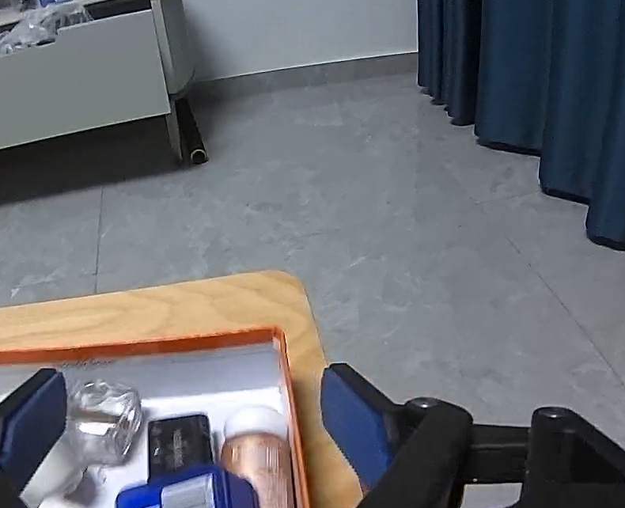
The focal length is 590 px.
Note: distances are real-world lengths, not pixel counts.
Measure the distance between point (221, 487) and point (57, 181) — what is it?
135.2 cm

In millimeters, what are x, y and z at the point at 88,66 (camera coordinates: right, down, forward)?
(-462, -397, 1135)

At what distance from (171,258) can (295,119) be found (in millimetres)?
672

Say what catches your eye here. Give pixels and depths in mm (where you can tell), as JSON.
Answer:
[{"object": "orange-rimmed white box", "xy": [288, 395], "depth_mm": 296}, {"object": "clear glass bottle", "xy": [105, 419]}, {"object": "TV cabinet", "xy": [32, 90], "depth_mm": 1123}, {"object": "copper-capped bottle", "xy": [259, 460], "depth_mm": 276}]

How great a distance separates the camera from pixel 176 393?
1.119 feet

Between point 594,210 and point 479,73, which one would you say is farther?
point 479,73

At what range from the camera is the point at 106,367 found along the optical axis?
0.33 metres

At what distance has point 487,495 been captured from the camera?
69.7 cm

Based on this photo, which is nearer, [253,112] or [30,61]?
[30,61]

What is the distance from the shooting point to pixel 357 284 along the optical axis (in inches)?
41.59

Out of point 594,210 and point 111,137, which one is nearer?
point 594,210

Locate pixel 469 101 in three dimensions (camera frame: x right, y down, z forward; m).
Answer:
(0.436, -0.402, 1.526)

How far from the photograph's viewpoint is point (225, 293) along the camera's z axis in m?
0.43

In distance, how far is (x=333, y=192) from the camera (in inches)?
51.57

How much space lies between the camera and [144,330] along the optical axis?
0.41 metres

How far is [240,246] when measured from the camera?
1.16 metres

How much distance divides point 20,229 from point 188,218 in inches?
15.92

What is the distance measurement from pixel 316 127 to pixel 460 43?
455mm
